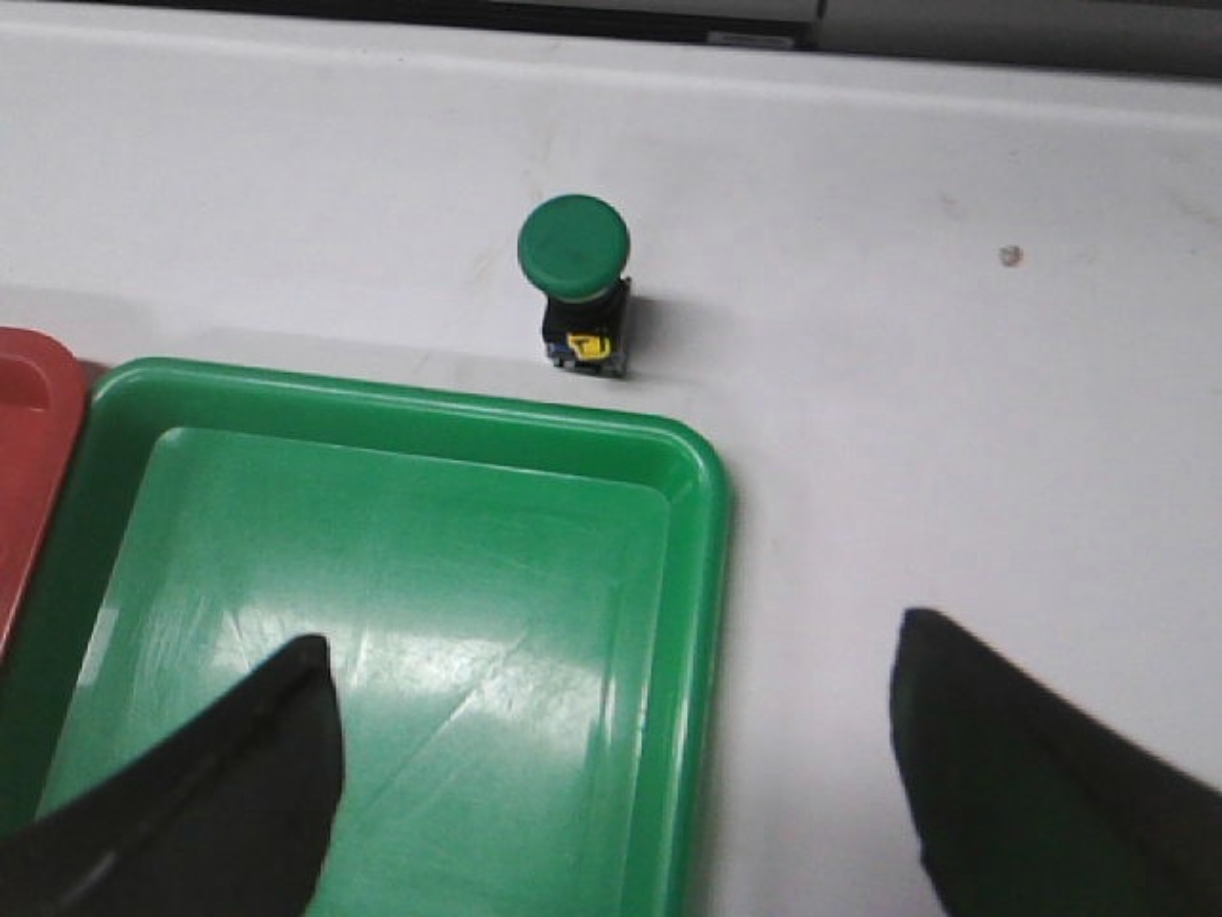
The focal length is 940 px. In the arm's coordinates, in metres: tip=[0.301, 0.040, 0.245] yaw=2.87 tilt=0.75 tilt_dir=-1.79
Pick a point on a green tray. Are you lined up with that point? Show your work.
Green tray: at (503, 564)
Spot straight below the gripper: (663, 774)
Error right in the image ≈ -0.059 m
Error up in the image ≈ 0.076 m
Image right, in the arm's axes = (cos(yaw), sin(yaw)) = (cos(2.87), sin(2.87)) = (-0.963, 0.268)
Image up, in the arm's axes = (-sin(yaw), cos(yaw)) = (-0.268, -0.963)
Move = error right · image right + error up · image up = -0.059 · (-0.963, 0.268) + 0.076 · (-0.268, -0.963) = (0.036, -0.089) m
Goal = tip + move = (0.301, 0.040) + (0.036, -0.089) = (0.337, -0.049) m
Distance to move = √(0.036² + (-0.089)²) = 0.096 m
Lined up (within 0.02 m)? 0.096 ≥ 0.02, so no
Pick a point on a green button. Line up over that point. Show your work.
Green button: at (575, 237)
Spot straight below the gripper: (663, 774)
Error right in the image ≈ -0.021 m
Error up in the image ≈ 0.166 m
Image right, in the arm's axes = (cos(yaw), sin(yaw)) = (cos(2.87), sin(2.87)) = (-0.963, 0.268)
Image up, in the arm's axes = (-sin(yaw), cos(yaw)) = (-0.268, -0.963)
Move = error right · image right + error up · image up = -0.021 · (-0.963, 0.268) + 0.166 · (-0.268, -0.963) = (-0.024, -0.165) m
Goal = tip + move = (0.301, 0.040) + (-0.024, -0.165) = (0.277, -0.125) m
Distance to move = √((-0.024)² + (-0.165)²) = 0.167 m
Lined up before moving (within 0.02 m)? 0.167 ≥ 0.02, so no
